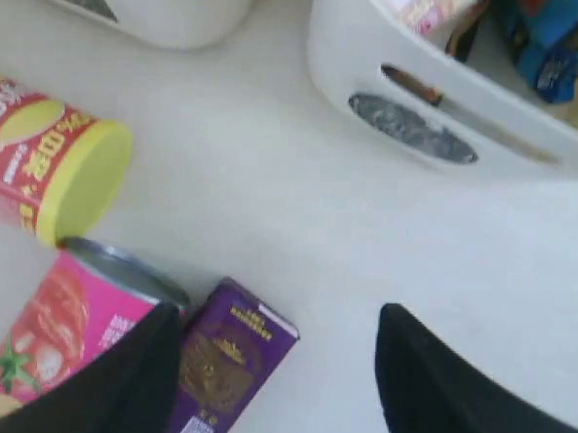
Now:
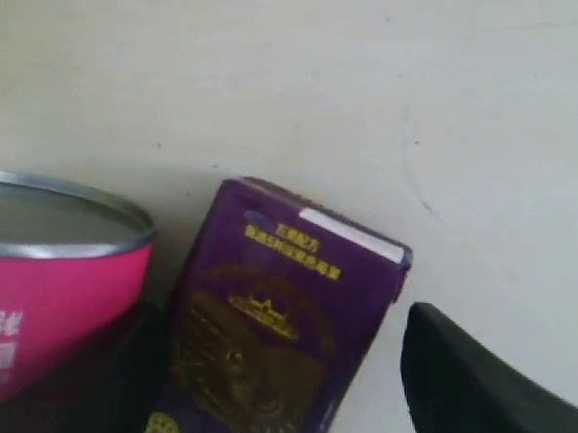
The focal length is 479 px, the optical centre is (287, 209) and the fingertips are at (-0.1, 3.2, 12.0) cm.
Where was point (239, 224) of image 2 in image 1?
[229, 306]
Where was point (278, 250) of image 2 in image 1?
[245, 322]
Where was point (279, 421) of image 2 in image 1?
[226, 399]
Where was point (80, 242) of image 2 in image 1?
[156, 297]
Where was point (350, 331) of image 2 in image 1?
[266, 364]
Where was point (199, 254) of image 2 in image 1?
[204, 315]
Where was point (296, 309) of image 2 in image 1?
[247, 349]
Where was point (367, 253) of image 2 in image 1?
[284, 331]
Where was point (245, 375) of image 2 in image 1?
[212, 377]
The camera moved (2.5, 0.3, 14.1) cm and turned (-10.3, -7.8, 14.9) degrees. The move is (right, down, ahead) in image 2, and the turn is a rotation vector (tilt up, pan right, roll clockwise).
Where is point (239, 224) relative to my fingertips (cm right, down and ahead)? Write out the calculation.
In image 1: (229, 306)
Lens distortion: small
Corrected for the turn = (229, 306) rotated by (10.3, 7.8, -14.9) degrees = (310, 222)
Shift in x = 310 − 239 = 71 px
Pixels from centre = 310 − 287 = 23 px
Depth = (focal length × move right − pixels from centre × move ahead) / shift = (479 × 2.5 − 23 × 14.1) / 71 = (1197.5 − 324.3) / 71 = 873.2 / 71 = 12.3 cm
Right of the camera = (x − centre x) × depth / focal length = (239 − 287) × 12.3 / 479 = -1.2 cm
Down from the camera = (y − centre y) × depth / focal length = (224 − 209) × 12.3 / 479 = 0.4 cm
Offset = (right, down, depth) − fingertips = (-1.2, 0.4, 12.3) − (-0.1, 3.2, 12.0) = (-1.1, -2.8, 0.3) cm
Between the fingers? no
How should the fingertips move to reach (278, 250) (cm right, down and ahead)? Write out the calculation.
In image 1: (245, 322)
Lens distortion: too large to triangulate
Depth ≈ 11.4 cm
Right of the camera = (x − centre x) × depth / focal length = (278 − 287) × 11.4 / 479 = -0.2 cm
Down from the camera = (y − centre y) × depth / focal length = (250 − 209) × 11.4 / 479 = 1.0 cm
Offset = (right, down, depth) − fingertips = (-0.2, 1.0, 11.4) − (-0.1, 3.2, 12.0) = (-0.1, -2.2, -0.6) cm
Between the fingers? no
